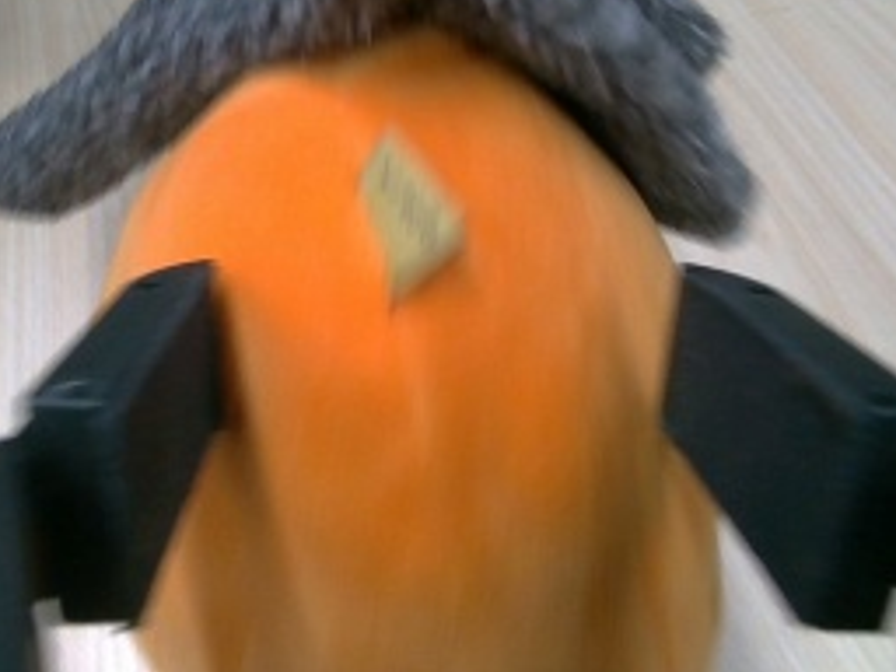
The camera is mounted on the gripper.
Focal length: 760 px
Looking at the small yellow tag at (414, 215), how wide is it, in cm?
1.1cm.
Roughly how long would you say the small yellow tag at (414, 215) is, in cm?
2.1cm.
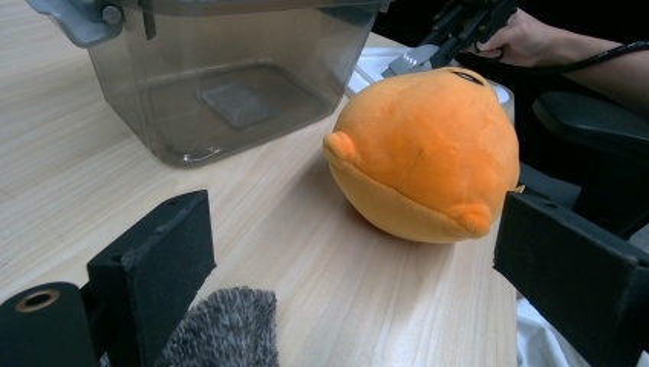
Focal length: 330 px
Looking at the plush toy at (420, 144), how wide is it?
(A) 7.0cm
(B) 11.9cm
(B)
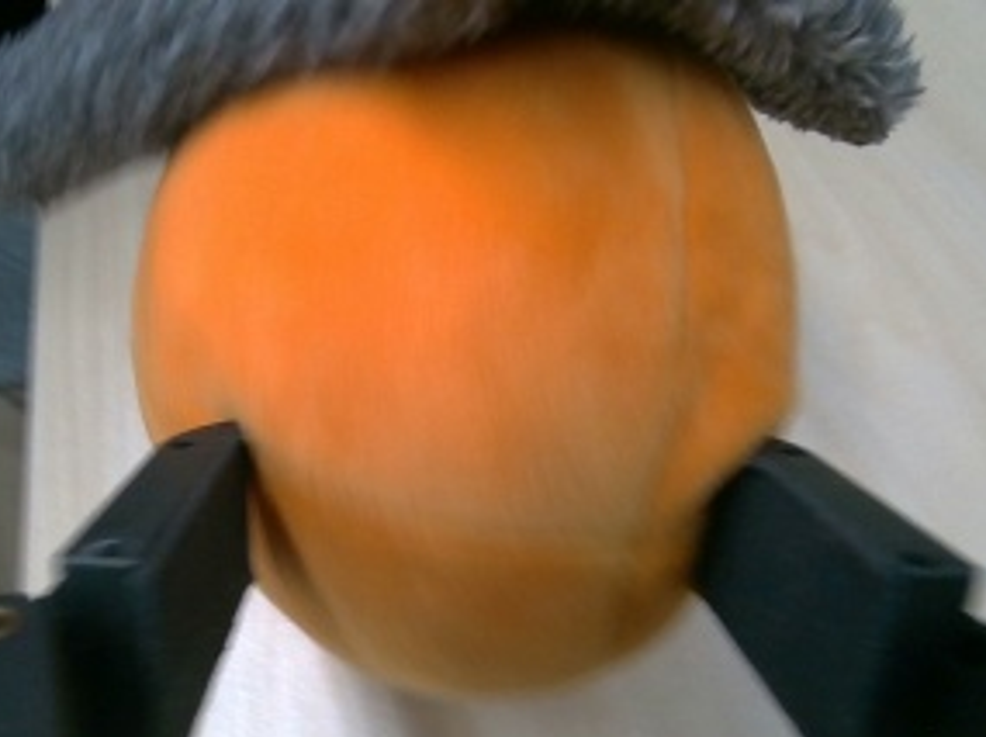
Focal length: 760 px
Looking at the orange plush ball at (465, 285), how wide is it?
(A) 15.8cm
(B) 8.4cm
(B)
